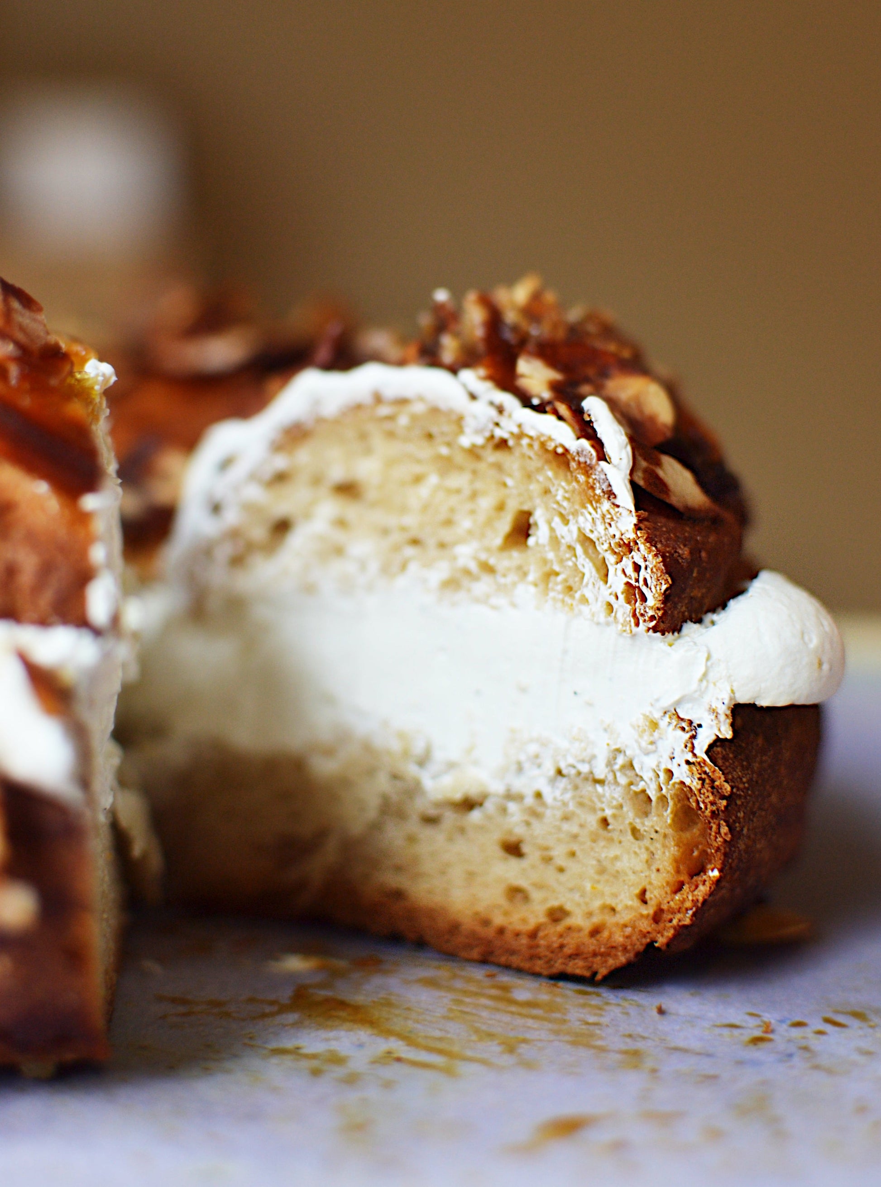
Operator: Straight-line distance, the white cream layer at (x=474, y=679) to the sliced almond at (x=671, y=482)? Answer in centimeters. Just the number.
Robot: 3.8
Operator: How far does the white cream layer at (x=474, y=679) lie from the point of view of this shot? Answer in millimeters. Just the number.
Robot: 242
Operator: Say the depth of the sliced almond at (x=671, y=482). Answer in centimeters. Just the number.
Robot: 22.7
